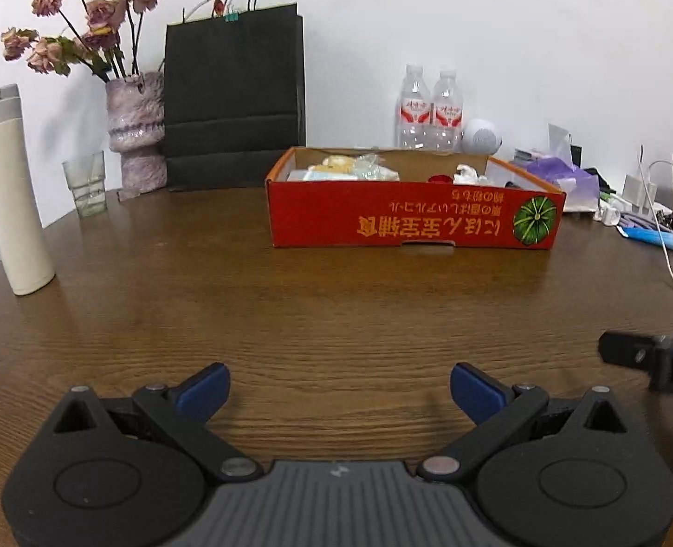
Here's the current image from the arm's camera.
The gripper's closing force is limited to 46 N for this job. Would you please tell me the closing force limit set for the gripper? 46 N
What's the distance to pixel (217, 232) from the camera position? Its depth is about 0.401 metres.
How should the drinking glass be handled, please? Gently, with a light grip, keeping it upright
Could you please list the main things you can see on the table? Flowers in a vase, a glass, a tall pale bottle, a black bag, a red box, two plastic bottles and some clutter
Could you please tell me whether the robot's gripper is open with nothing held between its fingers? Yes, the gripper is open and empty.
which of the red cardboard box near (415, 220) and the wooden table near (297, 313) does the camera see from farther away The red cardboard box is the farther one.
